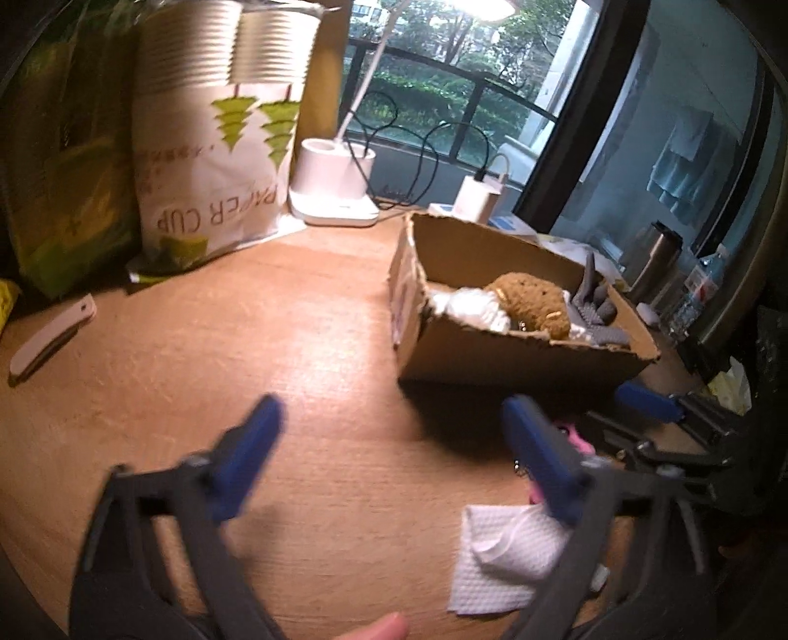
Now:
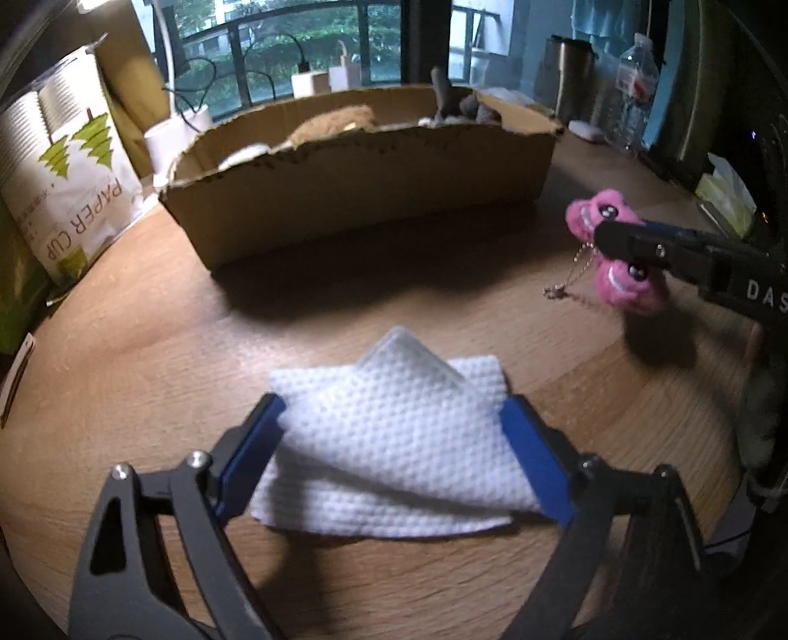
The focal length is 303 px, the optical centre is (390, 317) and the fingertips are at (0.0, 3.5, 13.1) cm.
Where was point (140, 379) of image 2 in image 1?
[319, 475]
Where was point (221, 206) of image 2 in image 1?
[458, 347]
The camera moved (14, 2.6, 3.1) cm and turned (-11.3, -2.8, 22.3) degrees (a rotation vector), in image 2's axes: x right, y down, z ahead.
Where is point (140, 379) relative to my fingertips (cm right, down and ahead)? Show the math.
In image 1: (319, 475)
Lens distortion: too large to triangulate
Depth by eye: about 12.3 cm
Right of the camera: about -14.1 cm
Down from the camera: about 3.5 cm
Offset = (right, down, depth) - fingertips = (-14.1, 3.5, 12.3) - (0.0, 3.5, 13.1) = (-14.1, 0.0, -0.8) cm
Would closing now pinch that exact spot? no
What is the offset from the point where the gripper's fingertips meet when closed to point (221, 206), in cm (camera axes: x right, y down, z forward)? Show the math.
In image 1: (458, 347)
Lens distortion: too large to triangulate
Depth by eye: about 13.4 cm
Right of the camera: about -9.0 cm
Down from the camera: about -5.9 cm
Offset = (right, down, depth) - fingertips = (-9.0, -5.9, 13.4) - (0.0, 3.5, 13.1) = (-9.0, -9.4, 0.3) cm
Would closing now pinch that exact spot? no
